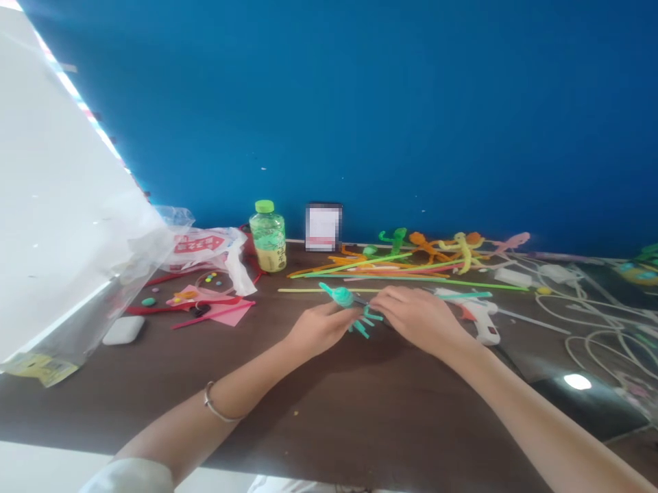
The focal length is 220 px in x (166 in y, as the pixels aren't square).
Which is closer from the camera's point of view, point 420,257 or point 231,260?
point 231,260

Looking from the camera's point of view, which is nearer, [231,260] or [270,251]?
[231,260]

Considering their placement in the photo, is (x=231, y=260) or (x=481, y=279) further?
(x=481, y=279)

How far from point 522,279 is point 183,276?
2.392ft

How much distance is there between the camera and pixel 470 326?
42.0 cm

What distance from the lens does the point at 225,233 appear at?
468 mm

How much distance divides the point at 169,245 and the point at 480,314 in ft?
2.019

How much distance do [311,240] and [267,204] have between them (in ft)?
0.602

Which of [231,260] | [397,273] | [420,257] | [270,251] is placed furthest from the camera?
[420,257]

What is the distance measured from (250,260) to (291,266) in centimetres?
9.5

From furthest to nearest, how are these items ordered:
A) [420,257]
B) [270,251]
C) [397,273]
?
[420,257], [397,273], [270,251]

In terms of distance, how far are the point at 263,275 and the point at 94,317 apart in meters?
0.292

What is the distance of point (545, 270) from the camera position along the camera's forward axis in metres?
0.565

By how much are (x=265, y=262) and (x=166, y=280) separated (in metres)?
0.215

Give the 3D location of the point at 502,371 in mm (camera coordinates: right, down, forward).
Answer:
(171, 166, 243)

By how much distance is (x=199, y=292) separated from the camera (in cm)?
40.5

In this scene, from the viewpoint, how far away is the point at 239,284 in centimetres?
37.2

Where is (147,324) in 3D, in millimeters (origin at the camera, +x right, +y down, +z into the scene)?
(-309, 178, 338)

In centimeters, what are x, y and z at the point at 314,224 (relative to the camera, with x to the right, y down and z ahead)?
(-3.6, -6.7, 49.9)

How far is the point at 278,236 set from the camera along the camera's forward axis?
0.391m

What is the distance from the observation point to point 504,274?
0.531 meters

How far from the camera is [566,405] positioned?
0.333 meters

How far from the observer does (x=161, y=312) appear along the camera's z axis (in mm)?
358
